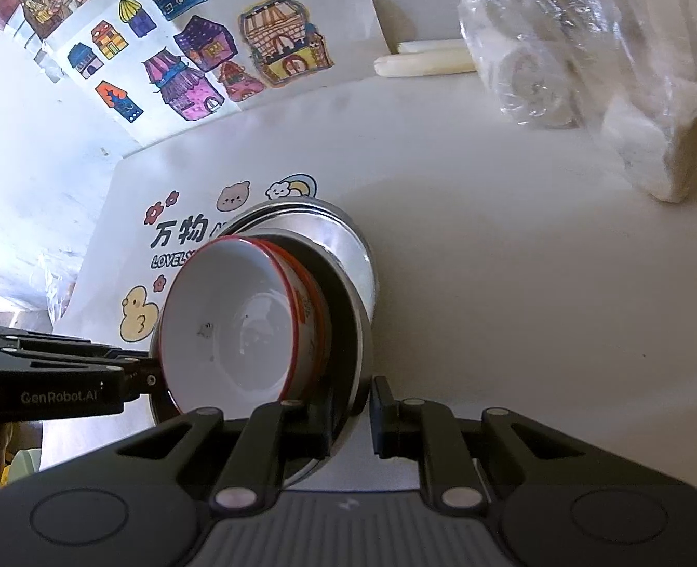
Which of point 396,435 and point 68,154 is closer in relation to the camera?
point 396,435

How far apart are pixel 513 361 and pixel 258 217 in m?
0.20

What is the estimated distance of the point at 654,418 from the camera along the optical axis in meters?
0.15

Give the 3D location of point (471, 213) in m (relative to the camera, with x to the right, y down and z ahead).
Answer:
(0.084, -0.047, 0.247)

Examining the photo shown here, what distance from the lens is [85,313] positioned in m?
0.38

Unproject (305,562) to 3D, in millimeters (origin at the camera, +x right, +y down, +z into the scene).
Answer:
(-6, 37, 40)

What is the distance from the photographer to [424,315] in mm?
231

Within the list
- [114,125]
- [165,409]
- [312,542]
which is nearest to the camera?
[312,542]

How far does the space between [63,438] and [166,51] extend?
1.467 feet

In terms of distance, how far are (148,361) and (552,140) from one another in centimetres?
29.7

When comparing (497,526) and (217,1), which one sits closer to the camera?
(497,526)

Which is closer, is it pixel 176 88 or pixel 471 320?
pixel 471 320

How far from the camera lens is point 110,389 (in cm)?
12.8

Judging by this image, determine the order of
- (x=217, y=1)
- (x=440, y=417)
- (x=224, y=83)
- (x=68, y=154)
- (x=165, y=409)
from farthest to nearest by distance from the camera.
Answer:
1. (x=68, y=154)
2. (x=224, y=83)
3. (x=217, y=1)
4. (x=165, y=409)
5. (x=440, y=417)

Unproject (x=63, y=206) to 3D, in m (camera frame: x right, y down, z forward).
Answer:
(-0.609, -0.168, 0.635)

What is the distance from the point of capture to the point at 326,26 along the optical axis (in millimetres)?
300

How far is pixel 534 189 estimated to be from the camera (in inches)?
9.26

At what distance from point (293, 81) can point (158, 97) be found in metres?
0.18

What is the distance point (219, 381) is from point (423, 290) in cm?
13.7

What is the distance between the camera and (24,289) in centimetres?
99.2

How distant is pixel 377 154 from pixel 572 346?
20.9 centimetres

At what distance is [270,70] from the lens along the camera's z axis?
0.35 metres

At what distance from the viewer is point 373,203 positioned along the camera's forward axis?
282 millimetres
